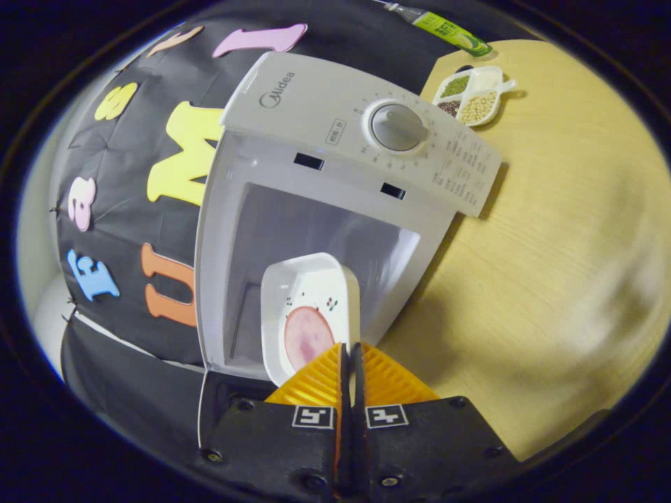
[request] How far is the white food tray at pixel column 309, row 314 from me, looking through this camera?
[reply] The camera is separated from the white food tray at pixel column 309, row 314 by 19.7 centimeters.
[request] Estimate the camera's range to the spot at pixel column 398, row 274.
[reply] The spot at pixel column 398, row 274 appears at a camera distance of 23.6 centimeters.
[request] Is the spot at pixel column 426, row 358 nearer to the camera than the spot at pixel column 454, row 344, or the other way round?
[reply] The nearer to the camera, of the spot at pixel column 454, row 344 and the spot at pixel column 426, row 358, is the spot at pixel column 454, row 344.
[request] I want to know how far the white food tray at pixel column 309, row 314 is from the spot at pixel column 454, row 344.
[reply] The distance of the white food tray at pixel column 309, row 314 from the spot at pixel column 454, row 344 is about 14.7 centimeters.
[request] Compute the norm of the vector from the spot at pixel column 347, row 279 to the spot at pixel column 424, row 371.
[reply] The straight-line distance between the spot at pixel column 347, row 279 and the spot at pixel column 424, row 371 is 16.5 centimeters.
